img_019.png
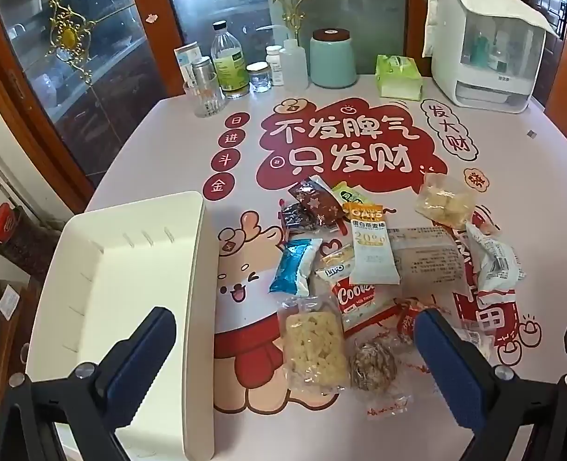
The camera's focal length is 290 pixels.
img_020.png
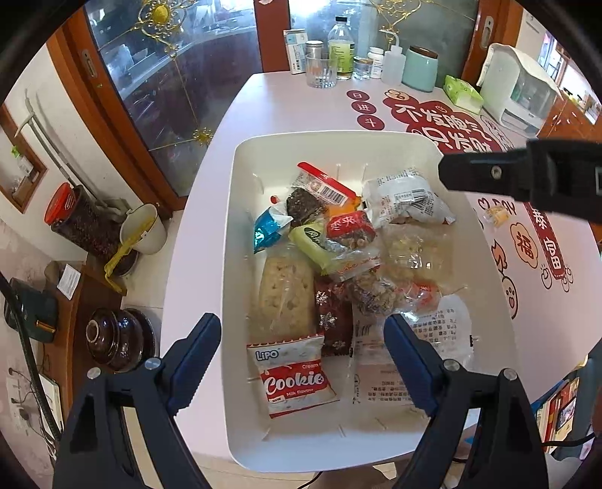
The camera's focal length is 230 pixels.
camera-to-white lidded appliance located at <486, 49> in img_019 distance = 0.390 m
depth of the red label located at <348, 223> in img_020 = 0.203 m
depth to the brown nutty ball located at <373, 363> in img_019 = 0.236 m
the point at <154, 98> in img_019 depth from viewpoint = 0.765 m
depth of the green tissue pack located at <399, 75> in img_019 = 0.504 m
